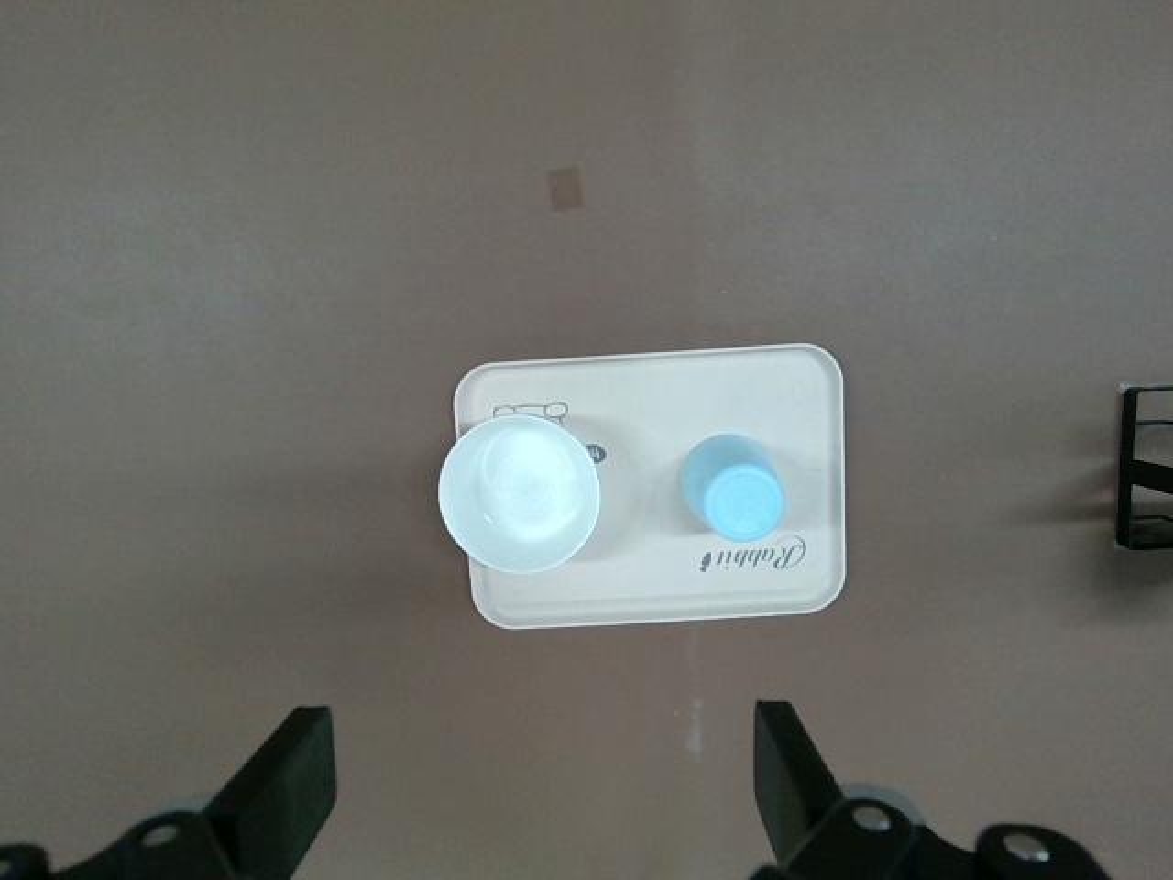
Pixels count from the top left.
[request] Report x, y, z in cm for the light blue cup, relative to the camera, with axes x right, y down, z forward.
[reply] (9.6, 3.0, 48.2)
